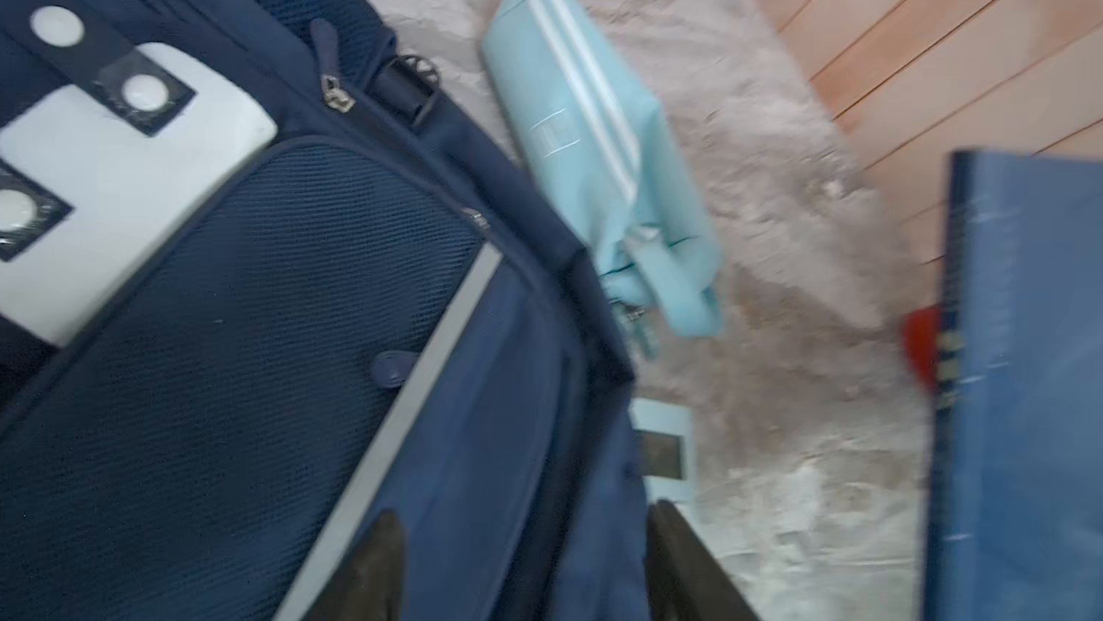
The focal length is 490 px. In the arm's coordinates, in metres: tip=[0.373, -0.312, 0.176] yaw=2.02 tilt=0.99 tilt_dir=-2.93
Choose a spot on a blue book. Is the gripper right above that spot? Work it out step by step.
Blue book: at (1084, 514)
Spot straight below the gripper: (424, 531)
Error right in the picture ≈ 0.185 m
Error up in the picture ≈ 0.003 m
Picture right, in the arm's axes = (cos(yaw), sin(yaw)) = (cos(2.02), sin(2.02)) = (-0.434, 0.901)
Picture up, in the arm's axes = (-sin(yaw), cos(yaw)) = (-0.901, -0.434)
Move = error right × picture right + error up × picture up = 0.185 × (-0.434, 0.901) + 0.003 × (-0.901, -0.434) = (-0.083, 0.165) m
Target = tip + move = (0.373, -0.312) + (-0.083, 0.165) = (0.290, -0.147) m
Distance to move = √((-0.083)² + 0.165²) = 0.185 m
Lined up (within 0.02 m)? 0.185 ≥ 0.02, so no
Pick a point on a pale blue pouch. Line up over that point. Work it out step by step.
Pale blue pouch: at (594, 138)
Spot straight below the gripper: (424, 531)
Error right in the picture ≈ 0.097 m
Error up in the picture ≈ 0.213 m
Picture right, in the arm's axes = (cos(yaw), sin(yaw)) = (cos(2.02), sin(2.02)) = (-0.434, 0.901)
Picture up, in the arm's axes = (-sin(yaw), cos(yaw)) = (-0.901, -0.434)
Move = error right × picture right + error up × picture up = 0.097 × (-0.434, 0.901) + 0.213 × (-0.901, -0.434) = (-0.234, -0.005) m
Target = tip + move = (0.373, -0.312) + (-0.234, -0.005) = (0.139, -0.317) m
Distance to move = √((-0.234)² + (-0.005)²) = 0.234 m
Already lined up (within 0.02 m)? 0.234 ≥ 0.02, so no
